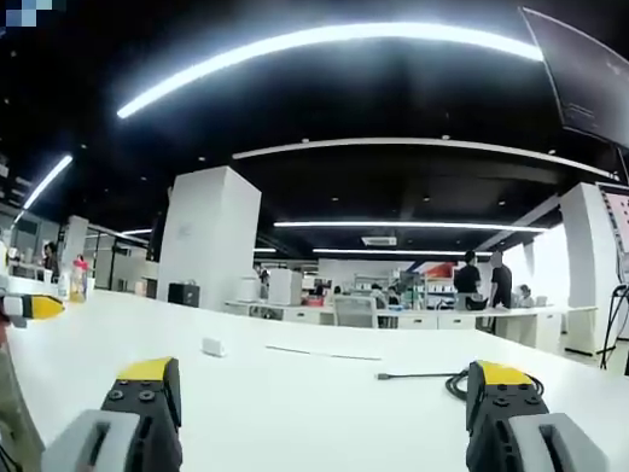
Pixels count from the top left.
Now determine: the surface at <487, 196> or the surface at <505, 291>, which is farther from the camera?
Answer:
The surface at <487, 196>
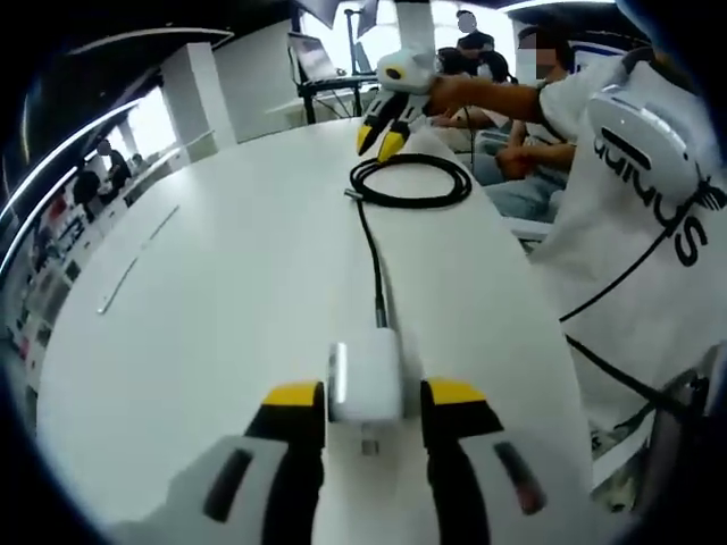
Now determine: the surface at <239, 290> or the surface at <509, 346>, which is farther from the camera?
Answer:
The surface at <239, 290>
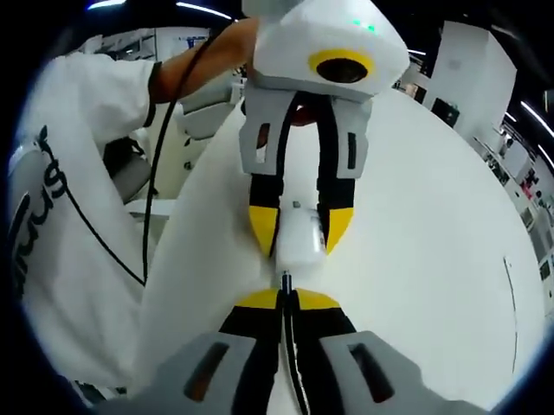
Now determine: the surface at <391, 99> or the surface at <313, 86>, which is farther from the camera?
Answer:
The surface at <391, 99>
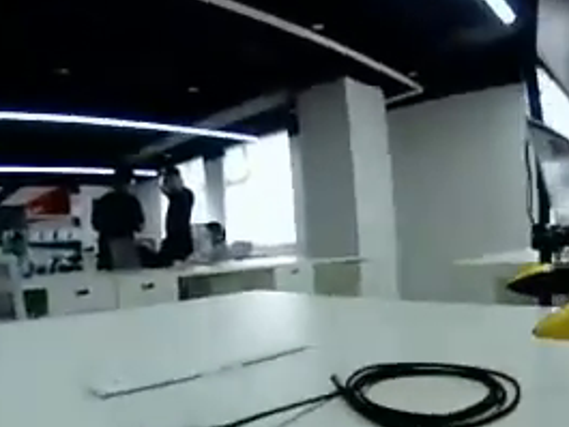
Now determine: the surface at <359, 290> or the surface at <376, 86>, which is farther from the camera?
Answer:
The surface at <376, 86>
